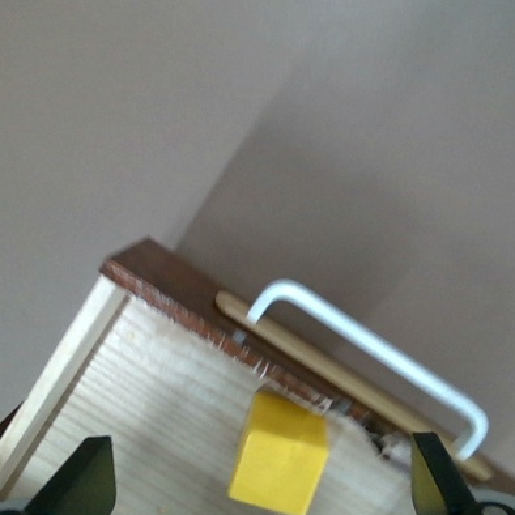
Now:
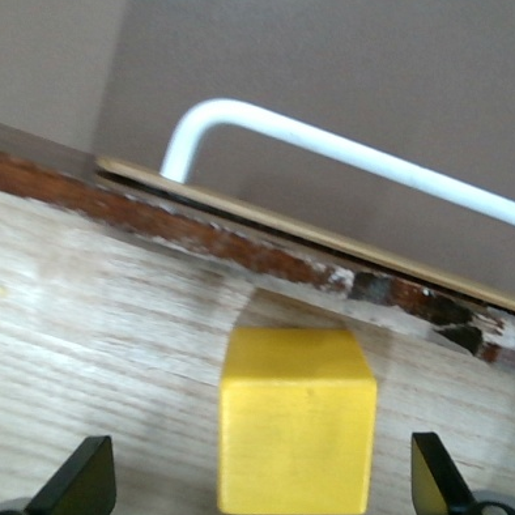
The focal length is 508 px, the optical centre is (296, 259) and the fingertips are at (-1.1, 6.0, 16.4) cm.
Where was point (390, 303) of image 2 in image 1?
[347, 414]
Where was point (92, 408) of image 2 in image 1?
[161, 414]
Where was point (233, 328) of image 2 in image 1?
[257, 392]
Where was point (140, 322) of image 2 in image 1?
[205, 374]
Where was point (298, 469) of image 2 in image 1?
[275, 485]
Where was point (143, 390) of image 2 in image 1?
[194, 412]
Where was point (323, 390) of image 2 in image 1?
[300, 448]
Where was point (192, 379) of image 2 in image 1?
[224, 413]
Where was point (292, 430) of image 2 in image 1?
[277, 464]
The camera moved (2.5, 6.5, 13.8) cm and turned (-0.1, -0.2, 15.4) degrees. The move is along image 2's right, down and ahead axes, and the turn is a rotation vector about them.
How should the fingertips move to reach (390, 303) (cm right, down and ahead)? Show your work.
In image 1: (347, 414)
Lens distortion: small
Without the rotation = (347, 414) rotated by (0.1, 0.2, -15.4) degrees = (388, 394)
Shift in y = 394 - 303 = 91 px
Pixels from centre = 394 - 259 = 135 px
Depth = (focal length * move down - pixels from centre * move ahead) / shift = (508 * 6.5 - 135 * 13.8) / 91 = (3302 - 1863) / 91 = 1439 / 91 = 15.8 cm
Right of the camera = (x - centre x) * depth / focal length = (390 - 296) * 15.8 / 508 = 2.9 cm
Down from the camera = (y - centre y) * depth / focal length = (303 - 259) * 15.8 / 508 = 1.4 cm
From the fingertips = (right, down, depth) - fingertips = (2.9, 1.4, 15.8) - (-1.1, 6.0, 16.4) = (4.0, -4.6, -0.6) cm
If I closed now, would that point be between the fingertips? no
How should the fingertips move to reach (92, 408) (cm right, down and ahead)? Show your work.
In image 1: (161, 414)
Lens distortion: small
Without the rotation = (161, 414) rotated by (0.1, 0.2, -15.4) degrees = (209, 443)
Shift in x = 209 - 92 = 117 px
Pixels from centre = 209 - 296 = -87 px
Depth = (focal length * move right - pixels from centre * move ahead) / shift = (508 * 2.5 - (-87) * 13.8) / 117 = (1270 - (-1200.6)) / 117 = 2470.6 / 117 = 21.1 cm
Right of the camera = (x - centre x) * depth / focal length = (92 - 296) * 21.1 / 508 = -8.5 cm
Down from the camera = (y - centre y) * depth / focal length = (408 - 259) * 21.1 / 508 = 6.2 cm
From the fingertips = (right, down, depth) - fingertips = (-8.5, 6.2, 21.1) - (-1.1, 6.0, 16.4) = (-7.4, 0.2, 4.7) cm
If I closed now, would that point be between the fingertips? no
